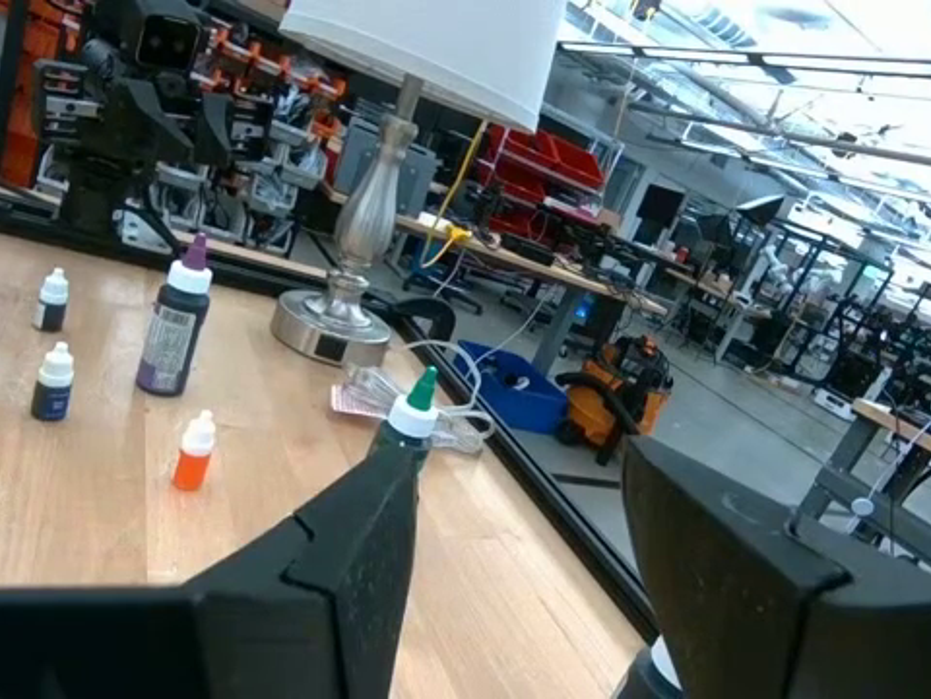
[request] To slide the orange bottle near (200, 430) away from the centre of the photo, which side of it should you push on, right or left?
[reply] right
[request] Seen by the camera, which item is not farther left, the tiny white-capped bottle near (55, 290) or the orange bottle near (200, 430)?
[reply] the orange bottle
